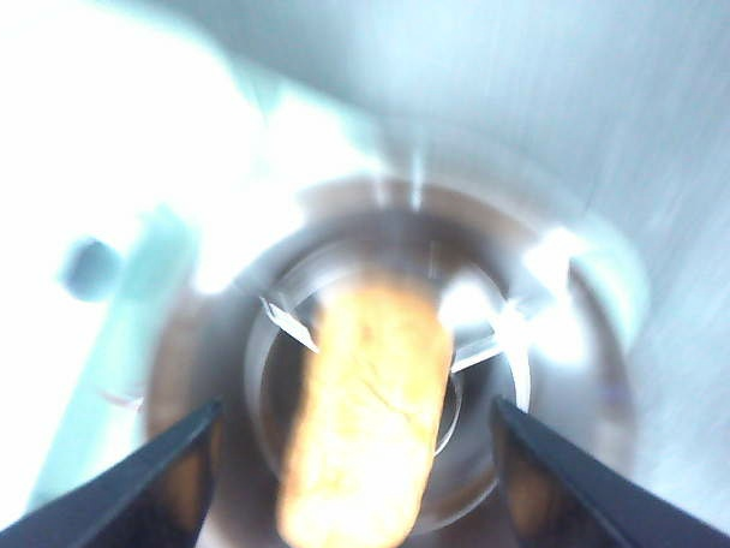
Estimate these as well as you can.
Centering the tool tip on the orange-brown potato calls for a sideways translation of 2 mm right.
Ignoring sideways offset, the orange-brown potato is ahead of the fingertips along the gripper's pointing direction by 37 mm.
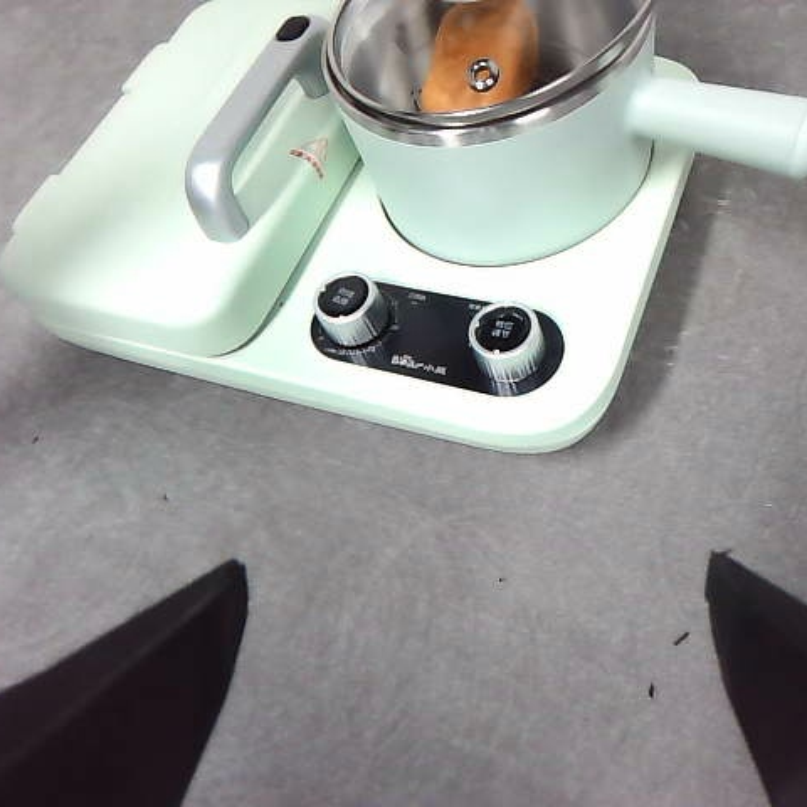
Ignoring sideways offset, the potato at x=474, y=59 is ahead of the fingertips along the gripper's pointing direction by 280 mm.
